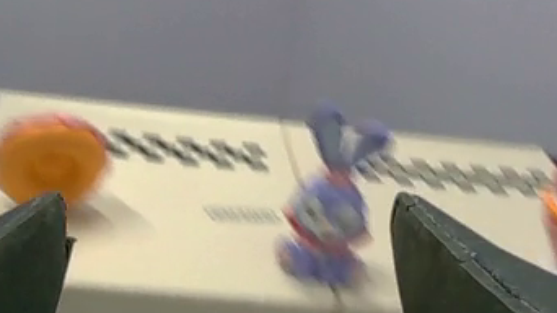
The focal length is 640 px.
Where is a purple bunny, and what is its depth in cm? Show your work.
Location: (326, 214)
Opposite edges: (315, 281), (346, 141)
Apparent span = sqrt((346 - 315)^2 + (281 - 141)^2) = 143 px
Real span ≈ 7.2 cm
Distance = focal length * real span / apparent span = 640 * 7.2 / 143 = 32.2 cm
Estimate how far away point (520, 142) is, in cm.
67.5
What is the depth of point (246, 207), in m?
0.413
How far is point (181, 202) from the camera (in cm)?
40.6
